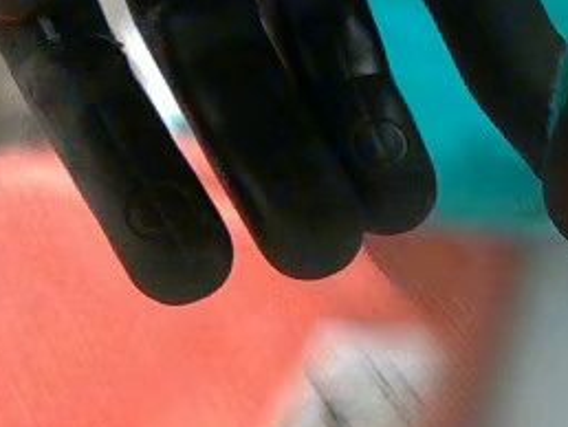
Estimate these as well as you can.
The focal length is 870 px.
(1) Pixel 108,313 and pixel 445,419: which of them is farther from the lens?
Solution: pixel 108,313
(2) camera to pixel 170,368 distance pls
Measure in mm. Digits only.
Solution: 242
(3) Could you work out the distance between pixel 406,304 and pixel 188,414? Measure in mm. Digits only.
Solution: 65
(4) How far does the camera sit from pixel 236,331? Measure in mm. Digits only.
Solution: 244
(5) Tell me how far it is between pixel 445,419 and pixel 236,331. Measure in mm. Digits only.
Solution: 75
